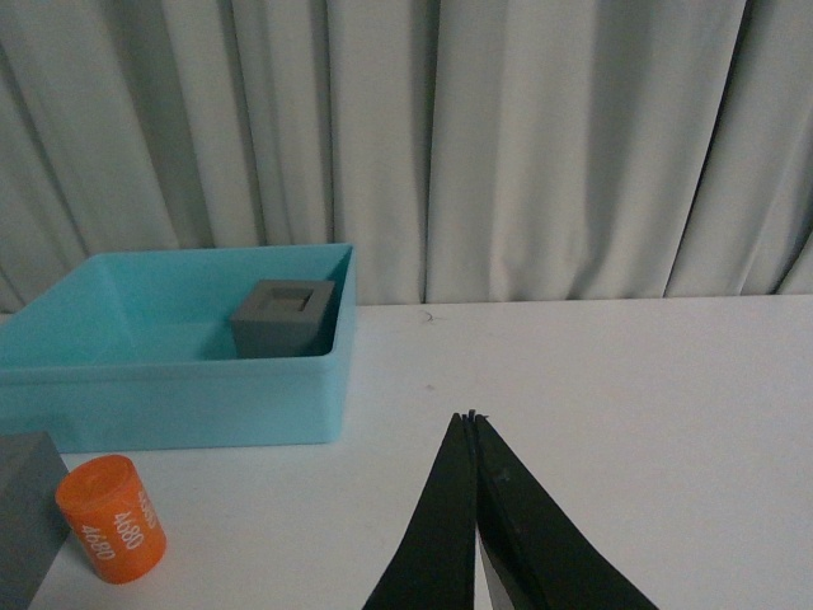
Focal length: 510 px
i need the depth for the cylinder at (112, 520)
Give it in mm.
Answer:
Roughly 327mm.
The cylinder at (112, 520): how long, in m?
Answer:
Somewhere around 0.092m.
